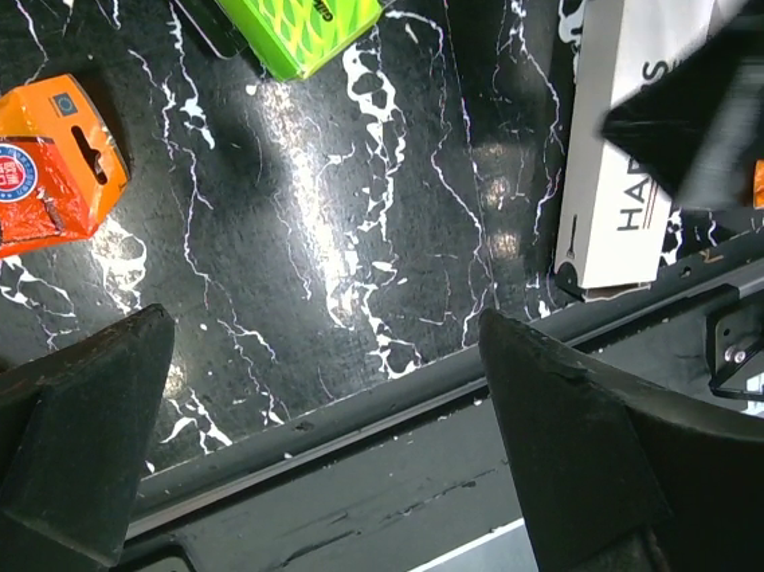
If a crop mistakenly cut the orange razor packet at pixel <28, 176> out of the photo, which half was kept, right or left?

Right

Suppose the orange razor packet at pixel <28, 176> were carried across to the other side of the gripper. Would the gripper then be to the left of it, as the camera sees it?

Yes

